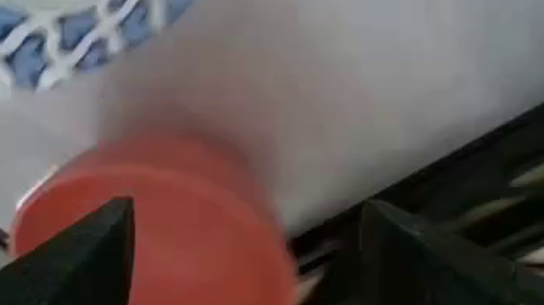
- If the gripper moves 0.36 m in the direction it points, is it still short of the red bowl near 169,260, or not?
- no
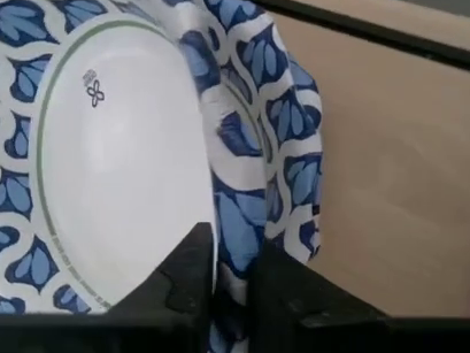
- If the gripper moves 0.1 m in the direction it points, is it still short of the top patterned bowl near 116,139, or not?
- no
